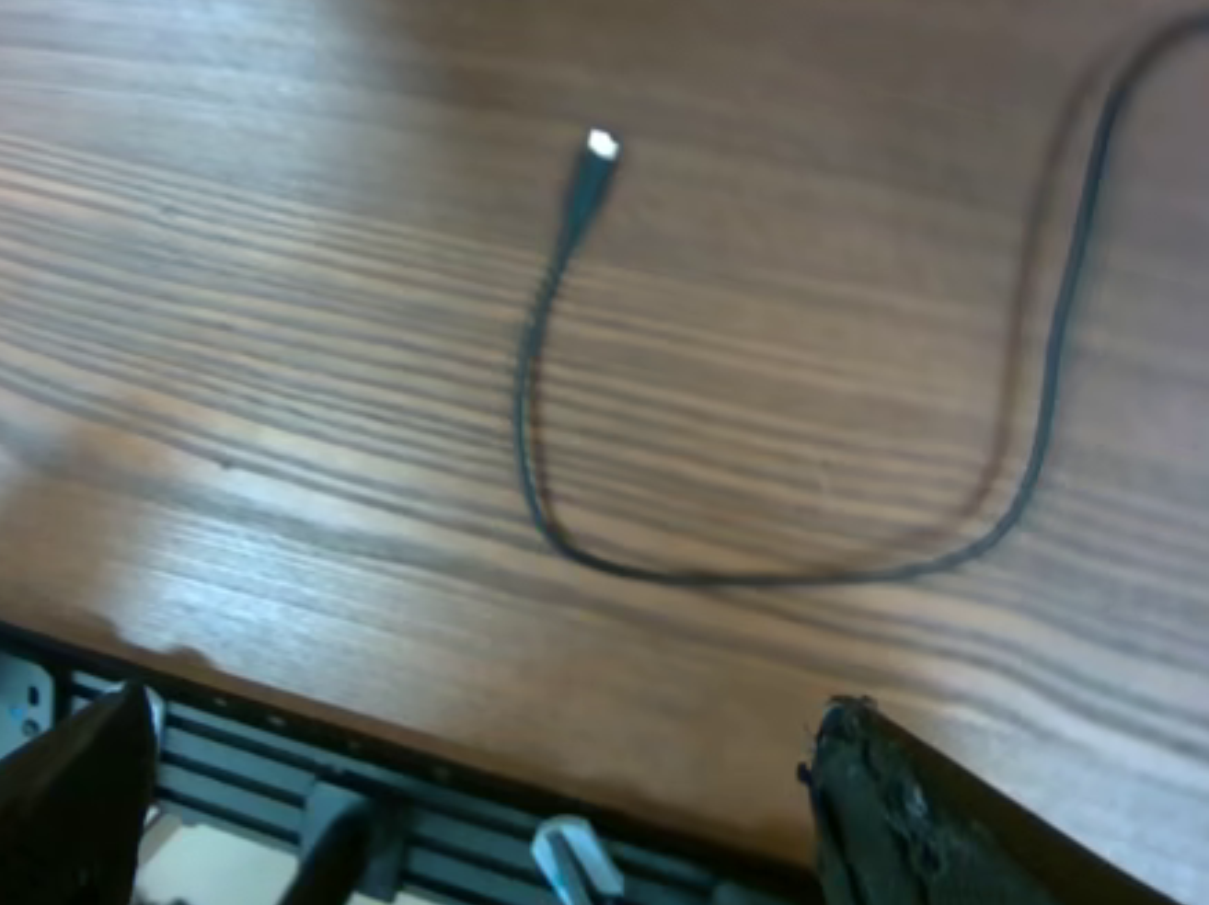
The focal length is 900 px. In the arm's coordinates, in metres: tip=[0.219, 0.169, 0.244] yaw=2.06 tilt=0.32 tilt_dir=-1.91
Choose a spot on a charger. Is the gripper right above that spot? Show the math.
Charger: pixel (594, 153)
Where the gripper would land: (633, 375)
Offset right in the image ~ -0.017 m
Offset up in the image ~ 0.081 m
Image right, in the arm's axes = (cos(yaw), sin(yaw)) = (cos(2.06), sin(2.06)) = (-0.470, 0.883)
Image up, in the arm's axes = (-sin(yaw), cos(yaw)) = (-0.883, -0.470)
Move = offset right * image right + offset up * image up = -0.017 * (-0.470, 0.883) + 0.081 * (-0.883, -0.470) = (-0.064, -0.053) m
New position = tip + move = (0.219, 0.169) + (-0.064, -0.053) = (0.155, 0.116) m
Length of the move = sqrt((-0.064)**2 + (-0.053)**2) = 0.083 m
Lined up (within 0.02 m)? 0.083 >= 0.02, so no
